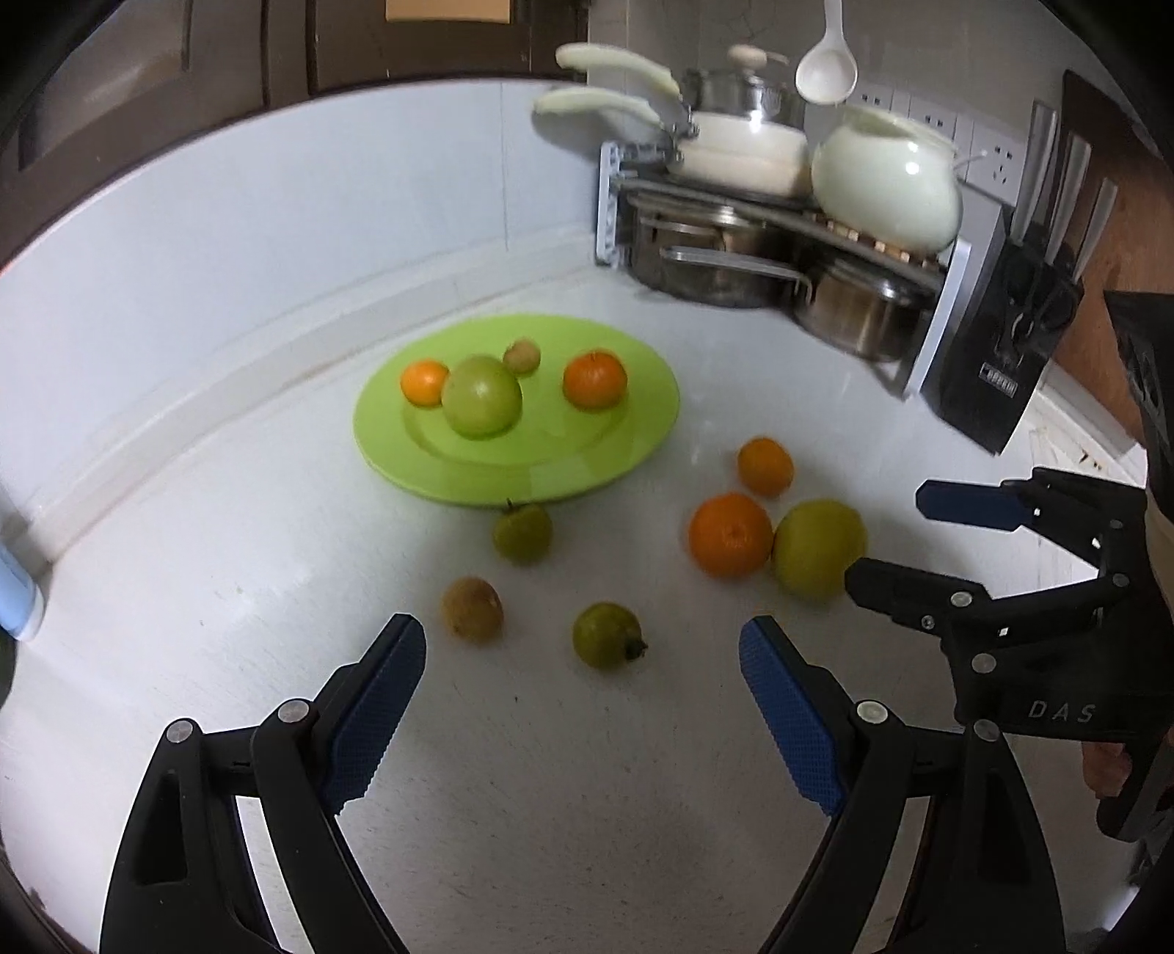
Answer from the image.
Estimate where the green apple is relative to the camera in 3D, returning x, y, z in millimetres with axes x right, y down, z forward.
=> -59, -58, 255
